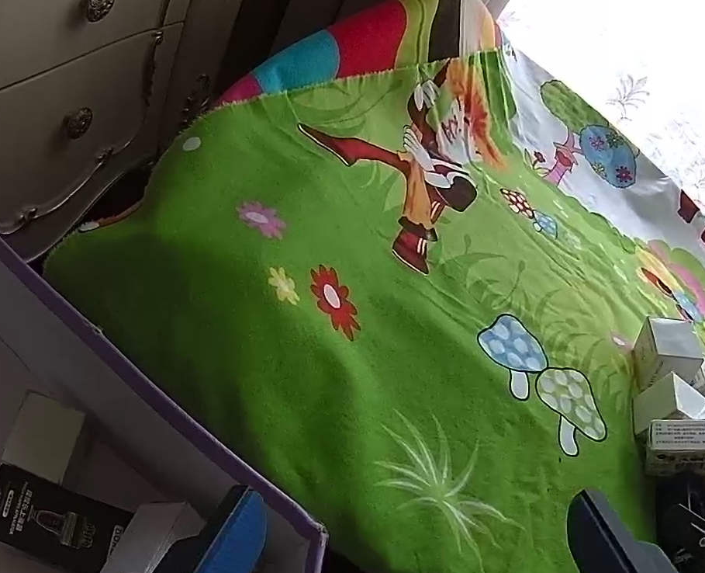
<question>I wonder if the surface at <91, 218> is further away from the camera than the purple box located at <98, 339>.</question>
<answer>yes</answer>
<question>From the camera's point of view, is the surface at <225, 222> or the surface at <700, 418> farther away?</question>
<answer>surface at <700, 418></answer>
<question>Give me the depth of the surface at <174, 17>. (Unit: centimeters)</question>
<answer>39.0</answer>
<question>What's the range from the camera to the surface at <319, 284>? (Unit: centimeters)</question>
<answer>21.9</answer>
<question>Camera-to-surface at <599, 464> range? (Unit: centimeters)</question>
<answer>23.4</answer>
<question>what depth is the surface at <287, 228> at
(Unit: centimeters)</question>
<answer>21.6</answer>
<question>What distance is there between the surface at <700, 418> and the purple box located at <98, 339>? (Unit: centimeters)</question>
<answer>34.3</answer>
